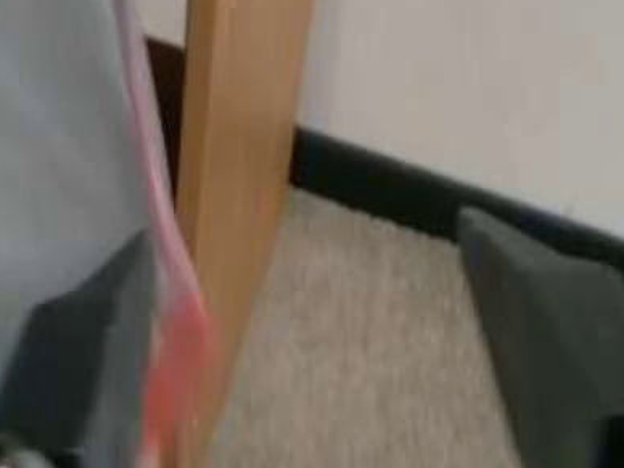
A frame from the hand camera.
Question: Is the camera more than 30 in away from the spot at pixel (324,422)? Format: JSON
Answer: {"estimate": false}

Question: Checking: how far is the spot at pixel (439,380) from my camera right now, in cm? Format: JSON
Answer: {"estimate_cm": 68.3}

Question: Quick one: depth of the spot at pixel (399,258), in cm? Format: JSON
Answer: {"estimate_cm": 77.2}

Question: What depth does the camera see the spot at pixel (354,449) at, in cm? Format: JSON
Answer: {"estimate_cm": 61.9}

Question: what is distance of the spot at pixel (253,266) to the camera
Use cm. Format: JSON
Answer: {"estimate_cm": 65.0}

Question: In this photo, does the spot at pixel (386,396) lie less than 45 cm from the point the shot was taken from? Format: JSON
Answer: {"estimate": false}

